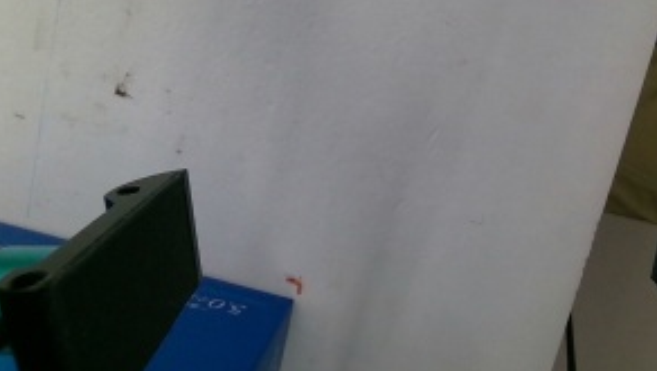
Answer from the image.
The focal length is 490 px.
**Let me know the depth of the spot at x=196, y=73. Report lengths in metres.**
0.259 metres

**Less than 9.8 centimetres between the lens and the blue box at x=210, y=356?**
no

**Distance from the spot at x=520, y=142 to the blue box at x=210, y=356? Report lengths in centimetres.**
17.4 centimetres

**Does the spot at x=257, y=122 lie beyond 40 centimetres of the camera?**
no

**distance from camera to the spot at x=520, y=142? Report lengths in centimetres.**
23.9 centimetres

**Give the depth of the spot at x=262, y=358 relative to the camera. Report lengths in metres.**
0.213 metres

